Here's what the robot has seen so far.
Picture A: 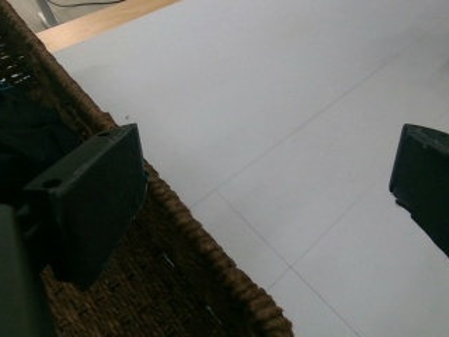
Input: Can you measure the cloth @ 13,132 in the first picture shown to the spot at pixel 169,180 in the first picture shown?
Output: 117 millimeters
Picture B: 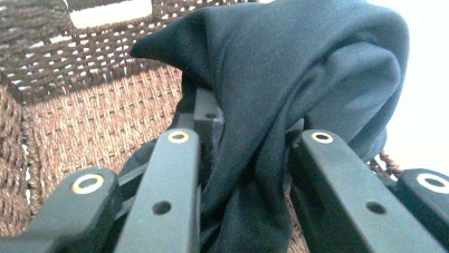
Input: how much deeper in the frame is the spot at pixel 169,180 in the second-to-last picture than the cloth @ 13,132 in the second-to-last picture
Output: It's 52 millimeters deeper.
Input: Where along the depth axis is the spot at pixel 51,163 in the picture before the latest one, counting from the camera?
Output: Looks like 221 millimeters.
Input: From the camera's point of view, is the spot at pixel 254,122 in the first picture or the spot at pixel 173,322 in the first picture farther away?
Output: My answer is the spot at pixel 254,122 in the first picture.
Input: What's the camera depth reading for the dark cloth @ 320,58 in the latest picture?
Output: Approximately 84 millimeters.
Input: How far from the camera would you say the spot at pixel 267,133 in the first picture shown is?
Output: About 304 millimeters.
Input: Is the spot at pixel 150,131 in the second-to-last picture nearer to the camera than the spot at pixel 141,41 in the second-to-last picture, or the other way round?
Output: The nearer one is the spot at pixel 150,131 in the second-to-last picture.
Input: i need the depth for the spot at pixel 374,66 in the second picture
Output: About 88 millimeters from the camera.
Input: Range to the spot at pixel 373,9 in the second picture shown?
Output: 86 millimeters or so.
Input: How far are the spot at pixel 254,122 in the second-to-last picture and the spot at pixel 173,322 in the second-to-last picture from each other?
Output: About 196 millimeters.
